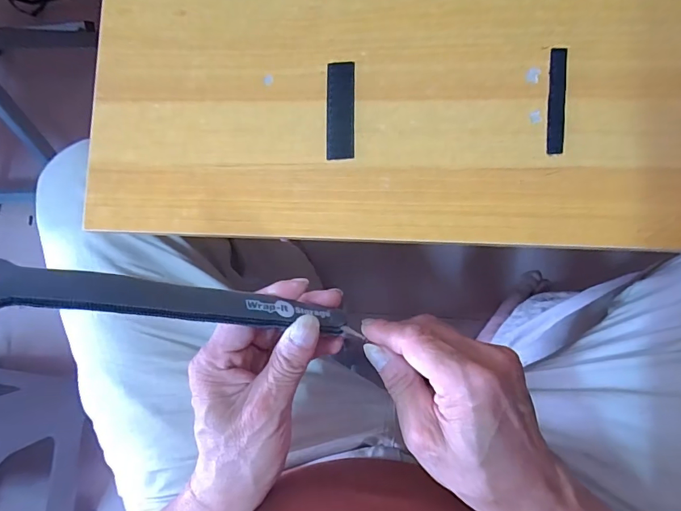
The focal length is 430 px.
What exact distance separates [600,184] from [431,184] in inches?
4.25

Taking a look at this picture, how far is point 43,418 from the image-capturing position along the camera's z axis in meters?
0.72

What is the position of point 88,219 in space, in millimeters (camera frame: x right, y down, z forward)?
(-186, -27, 318)

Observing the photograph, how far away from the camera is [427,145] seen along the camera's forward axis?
292mm

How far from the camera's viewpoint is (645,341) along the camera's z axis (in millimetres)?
346

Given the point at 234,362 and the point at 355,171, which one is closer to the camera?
the point at 234,362

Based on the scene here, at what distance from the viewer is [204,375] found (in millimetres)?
253

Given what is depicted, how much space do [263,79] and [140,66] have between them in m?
0.10

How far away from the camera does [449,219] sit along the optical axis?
0.29 meters

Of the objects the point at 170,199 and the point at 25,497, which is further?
the point at 25,497

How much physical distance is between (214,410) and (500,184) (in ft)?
0.75

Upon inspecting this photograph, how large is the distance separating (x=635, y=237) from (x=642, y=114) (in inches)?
3.09

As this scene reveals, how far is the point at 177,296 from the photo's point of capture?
0.23 metres

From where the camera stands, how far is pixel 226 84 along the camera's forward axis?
31.5 centimetres

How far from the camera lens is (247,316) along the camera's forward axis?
0.812 ft

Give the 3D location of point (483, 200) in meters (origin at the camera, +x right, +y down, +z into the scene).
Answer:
(0.094, -0.036, 0.283)

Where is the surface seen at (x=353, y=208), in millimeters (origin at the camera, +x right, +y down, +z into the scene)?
(9, -32, 295)

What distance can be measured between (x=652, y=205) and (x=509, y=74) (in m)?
0.12

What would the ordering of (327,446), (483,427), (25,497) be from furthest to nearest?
1. (25,497)
2. (327,446)
3. (483,427)

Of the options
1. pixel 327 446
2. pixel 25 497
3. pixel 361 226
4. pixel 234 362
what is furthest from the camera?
pixel 25 497

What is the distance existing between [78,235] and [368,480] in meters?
0.30

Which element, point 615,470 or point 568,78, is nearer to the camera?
point 568,78

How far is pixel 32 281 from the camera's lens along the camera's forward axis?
0.661 feet
